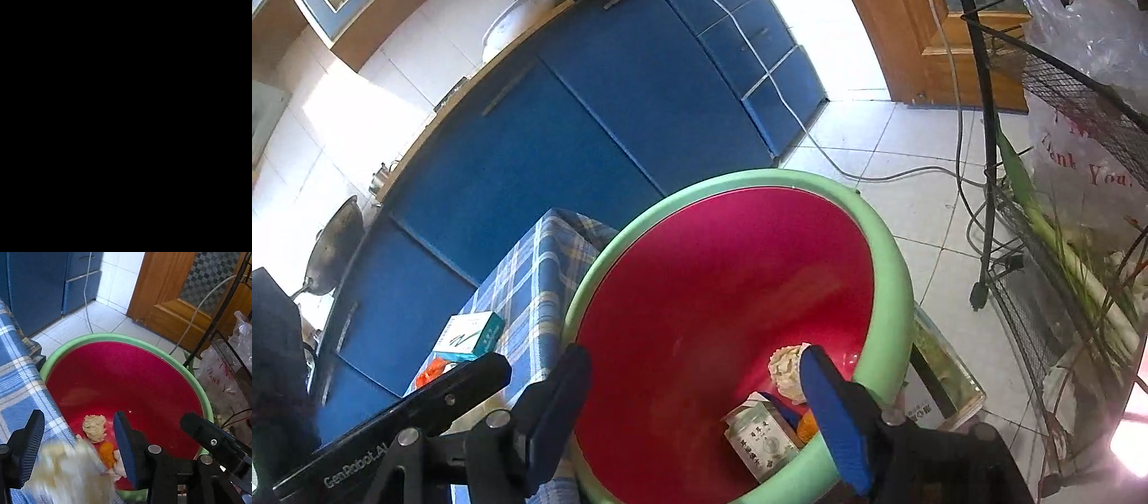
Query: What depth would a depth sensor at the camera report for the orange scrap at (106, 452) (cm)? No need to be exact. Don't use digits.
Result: Thirty-nine centimetres.
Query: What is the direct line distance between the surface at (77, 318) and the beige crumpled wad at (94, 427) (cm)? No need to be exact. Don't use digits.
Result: Ninety-three centimetres.
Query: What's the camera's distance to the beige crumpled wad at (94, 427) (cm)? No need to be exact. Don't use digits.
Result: Forty centimetres.
